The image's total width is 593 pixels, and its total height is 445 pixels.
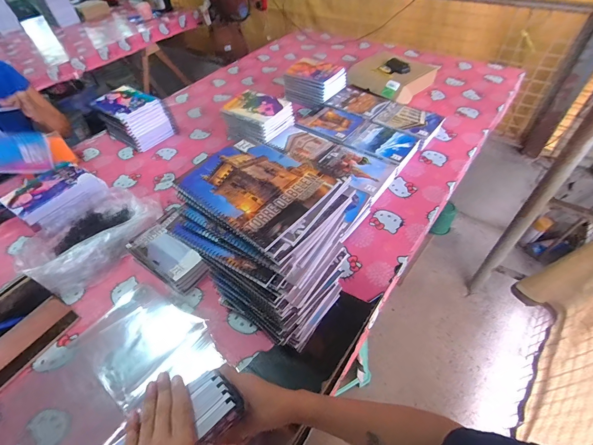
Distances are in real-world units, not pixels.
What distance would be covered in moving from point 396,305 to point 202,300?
4.011 feet

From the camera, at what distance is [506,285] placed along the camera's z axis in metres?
1.687

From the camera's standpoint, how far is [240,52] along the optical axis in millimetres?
2274

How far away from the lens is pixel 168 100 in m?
1.296

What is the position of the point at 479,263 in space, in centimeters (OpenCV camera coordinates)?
(107.9, 24.0, 178.9)

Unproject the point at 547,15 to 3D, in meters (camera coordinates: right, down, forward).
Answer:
(1.013, -0.836, 1.221)

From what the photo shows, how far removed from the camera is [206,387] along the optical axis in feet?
1.301

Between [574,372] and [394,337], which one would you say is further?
[394,337]

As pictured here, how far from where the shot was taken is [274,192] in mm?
418

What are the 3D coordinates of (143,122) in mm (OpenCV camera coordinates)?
(-541, -353, 1074)

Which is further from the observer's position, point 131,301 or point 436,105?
point 436,105

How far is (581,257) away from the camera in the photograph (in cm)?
132.5

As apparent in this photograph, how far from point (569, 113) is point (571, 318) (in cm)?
100.5

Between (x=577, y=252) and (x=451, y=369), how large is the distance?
0.749m

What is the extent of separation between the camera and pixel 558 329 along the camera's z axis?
52.48 inches

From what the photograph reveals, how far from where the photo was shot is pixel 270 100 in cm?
103.5

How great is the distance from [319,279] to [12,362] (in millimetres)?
672

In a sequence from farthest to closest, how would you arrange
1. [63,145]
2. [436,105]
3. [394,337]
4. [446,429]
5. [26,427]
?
[394,337] → [436,105] → [63,145] → [26,427] → [446,429]

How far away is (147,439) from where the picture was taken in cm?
34.3

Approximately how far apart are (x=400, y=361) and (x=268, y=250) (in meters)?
1.386

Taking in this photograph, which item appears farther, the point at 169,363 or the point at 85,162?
the point at 85,162

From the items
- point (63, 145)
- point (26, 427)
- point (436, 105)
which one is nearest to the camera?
point (26, 427)

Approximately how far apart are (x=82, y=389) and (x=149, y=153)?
0.775 meters
